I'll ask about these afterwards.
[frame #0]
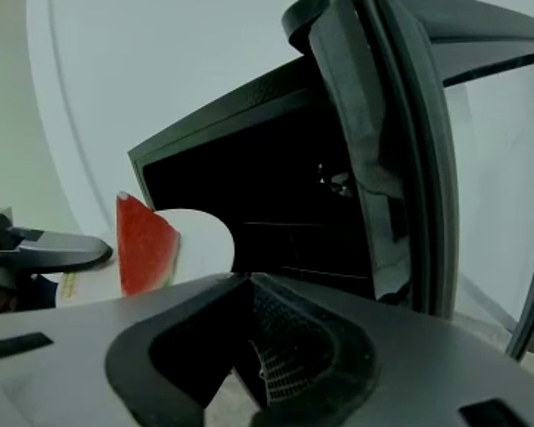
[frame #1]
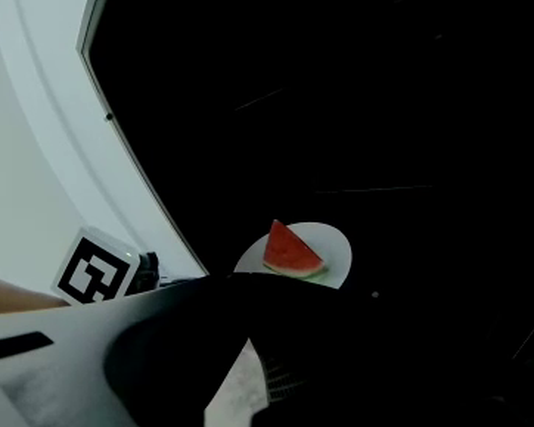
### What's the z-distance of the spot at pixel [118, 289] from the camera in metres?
about 0.167 metres

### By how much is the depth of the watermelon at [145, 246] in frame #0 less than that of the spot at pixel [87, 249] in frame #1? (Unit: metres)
0.037 metres

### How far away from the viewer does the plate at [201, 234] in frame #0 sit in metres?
about 0.164 metres

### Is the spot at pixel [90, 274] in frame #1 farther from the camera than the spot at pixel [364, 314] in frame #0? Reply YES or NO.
YES

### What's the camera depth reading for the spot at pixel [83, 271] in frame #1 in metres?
about 0.162 metres

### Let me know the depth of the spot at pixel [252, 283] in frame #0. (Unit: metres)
about 0.102 metres

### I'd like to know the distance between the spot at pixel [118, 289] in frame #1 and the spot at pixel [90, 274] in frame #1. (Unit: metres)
about 0.030 metres

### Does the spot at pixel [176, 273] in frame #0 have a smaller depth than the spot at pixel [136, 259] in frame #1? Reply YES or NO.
YES

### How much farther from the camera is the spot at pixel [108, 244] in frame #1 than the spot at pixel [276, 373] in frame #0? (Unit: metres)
0.074 metres

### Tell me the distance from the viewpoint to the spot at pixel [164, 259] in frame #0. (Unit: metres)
about 0.140 metres

